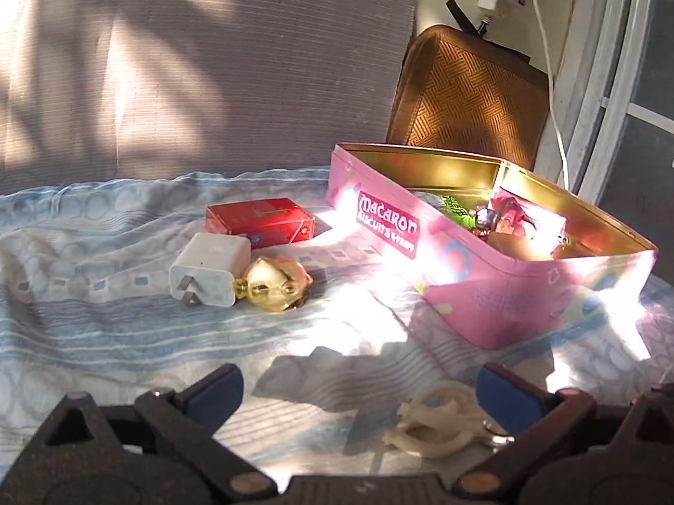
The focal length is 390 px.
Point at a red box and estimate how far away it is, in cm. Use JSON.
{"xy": [267, 222], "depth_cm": 32.8}
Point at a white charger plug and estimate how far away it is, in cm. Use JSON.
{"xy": [204, 273], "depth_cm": 23.8}
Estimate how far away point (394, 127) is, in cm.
50.3
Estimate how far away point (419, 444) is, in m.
0.17
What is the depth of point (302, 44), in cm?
38.6
